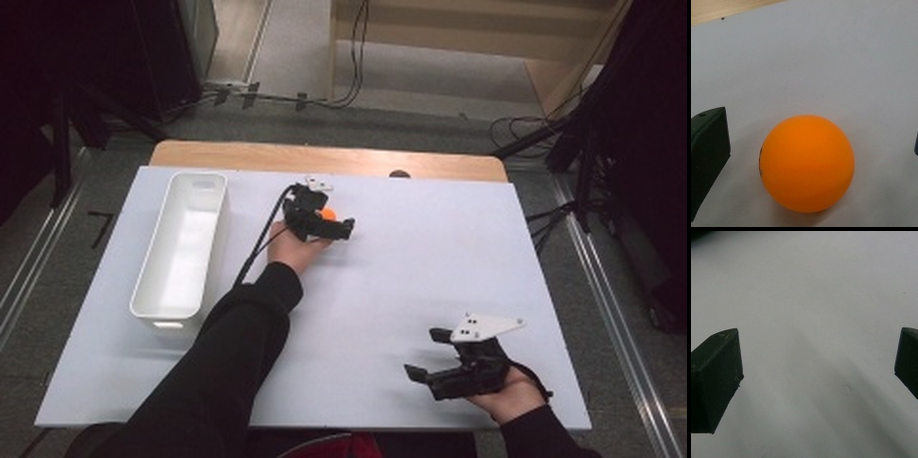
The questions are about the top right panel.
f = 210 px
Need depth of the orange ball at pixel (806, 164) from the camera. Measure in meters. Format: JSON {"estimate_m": 0.076}
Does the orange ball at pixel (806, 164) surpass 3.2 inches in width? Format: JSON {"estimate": false}
